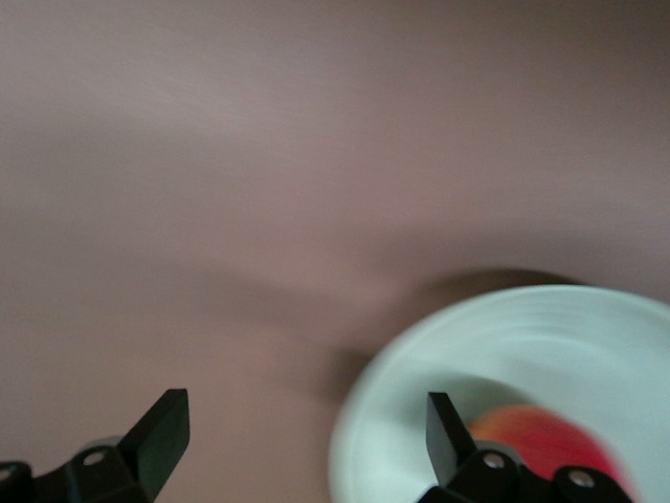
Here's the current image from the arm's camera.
**What's the 3D distance the apple near <539, 440> to the spot at <611, 121>? In inches, please. Answer in a sentence.**
I'd say 6.7 inches.

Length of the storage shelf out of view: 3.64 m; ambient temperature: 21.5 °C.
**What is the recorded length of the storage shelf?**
The recorded length of the storage shelf is 3.64 m.

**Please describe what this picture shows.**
The picture shows two black gripper fingers above a pinkish-brown surface, with a rounded red and orange object on a pale green dish at the lower right.

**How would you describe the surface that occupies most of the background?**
It is a plain, pinkish-brown surface with soft shadows.

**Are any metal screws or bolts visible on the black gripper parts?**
Yes, several are visible.

**Pick the farther one: the spot at <611, 121> or the spot at <204, 392>. Tell me briefly.**
The spot at <204, 392>, by depth.

